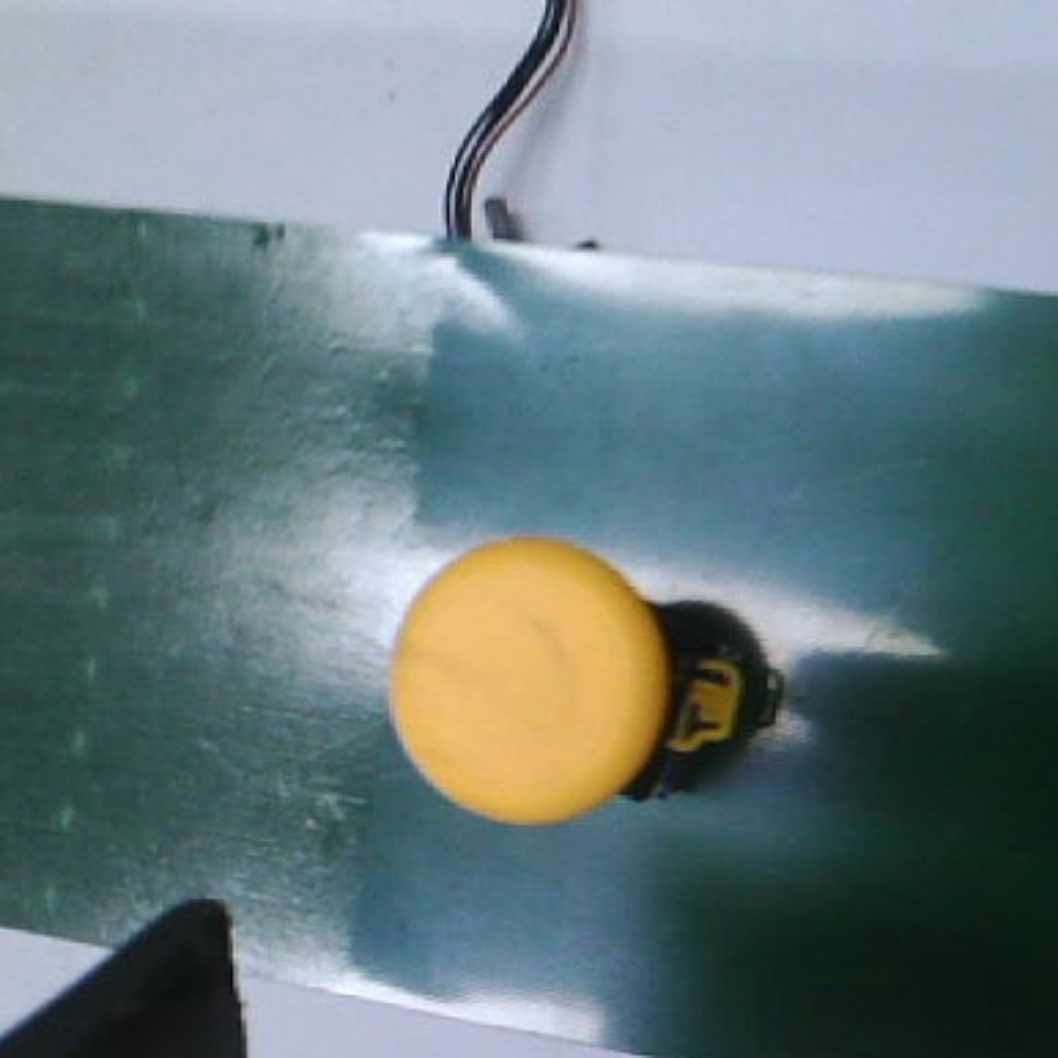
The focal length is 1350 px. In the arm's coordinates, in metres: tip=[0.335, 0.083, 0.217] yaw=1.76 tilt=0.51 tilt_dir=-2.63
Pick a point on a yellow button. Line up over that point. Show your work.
Yellow button: at (530, 656)
Going straight down, the gripper lands at: (829, 890)
Offset right in the picture ≈ -0.024 m
Offset up in the picture ≈ 0.033 m
Picture right, in the arm's axes = (cos(yaw), sin(yaw)) = (cos(1.76), sin(1.76)) = (-0.188, 0.982)
Picture up, in the arm's axes = (-sin(yaw), cos(yaw)) = (-0.982, -0.188)
Move = offset right × picture right + offset up × picture up = -0.024 × (-0.188, 0.982) + 0.033 × (-0.982, -0.188) = (-0.028, -0.030) m
New position = tip + move = (0.335, 0.083) + (-0.028, -0.030) = (0.307, 0.053) m
Length of the move = √((-0.028)² + (-0.030)²) = 0.041 m
Lined up to begin with (within 0.02 m)? 0.041 ≥ 0.02, so no
